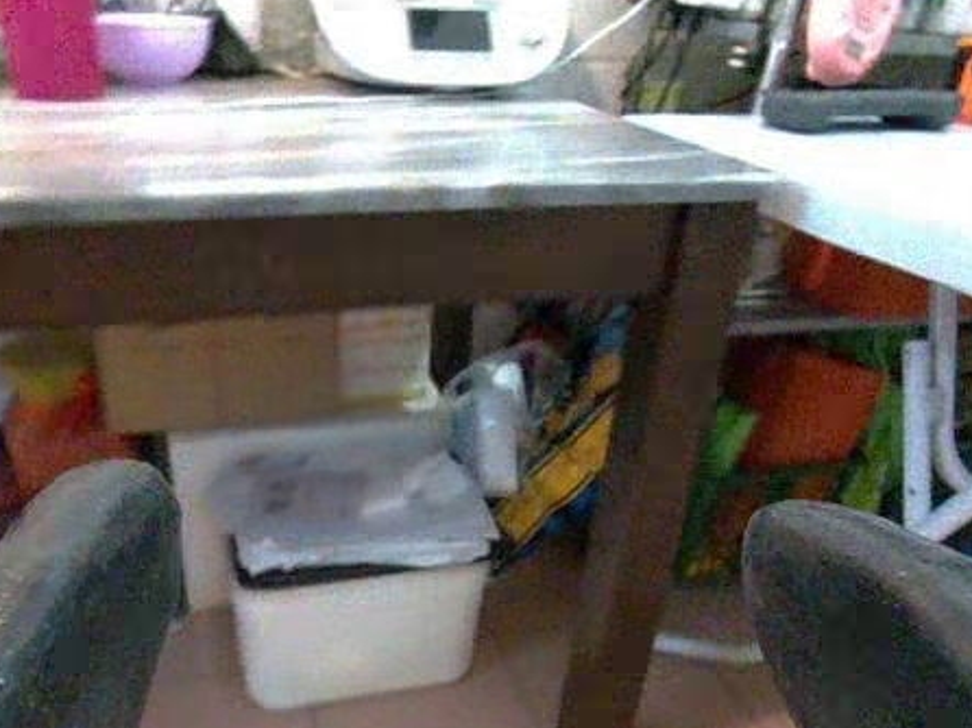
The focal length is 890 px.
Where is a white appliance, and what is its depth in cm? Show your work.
Pixel: (443, 16)
Edge pixels: (317, 15), (567, 15)
Apparent size = 567 - 317 = 250 px
Real size ~ 26.1 cm
Distance = focal length * real size / apparent size = 890 * 26.1 / 250 = 92.9 cm
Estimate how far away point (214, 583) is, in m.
1.213
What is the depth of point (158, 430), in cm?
110.9
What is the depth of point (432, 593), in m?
1.031
